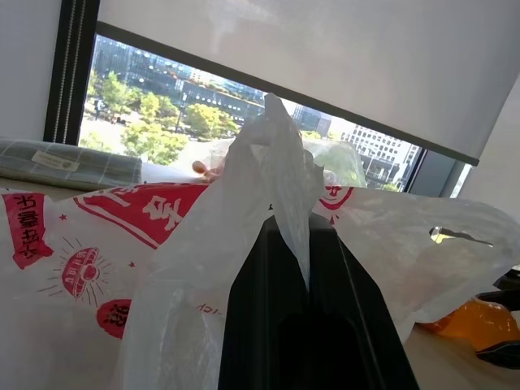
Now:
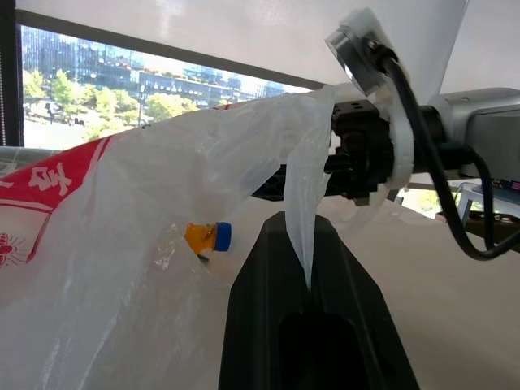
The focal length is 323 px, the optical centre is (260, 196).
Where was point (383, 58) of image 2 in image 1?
moved
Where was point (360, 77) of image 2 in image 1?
moved
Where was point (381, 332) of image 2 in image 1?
on the gripper
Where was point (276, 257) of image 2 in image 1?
on the gripper
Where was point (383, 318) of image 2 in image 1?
on the gripper
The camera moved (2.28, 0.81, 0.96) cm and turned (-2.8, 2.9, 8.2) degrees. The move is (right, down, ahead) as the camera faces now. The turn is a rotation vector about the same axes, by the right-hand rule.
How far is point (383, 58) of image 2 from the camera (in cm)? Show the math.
Match in image 1: it moved, so can't triangulate
Estimated depth ≈ 18.2 cm
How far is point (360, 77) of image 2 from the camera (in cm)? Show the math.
Match in image 1: it moved, so can't triangulate
Estimated depth ≈ 20.2 cm
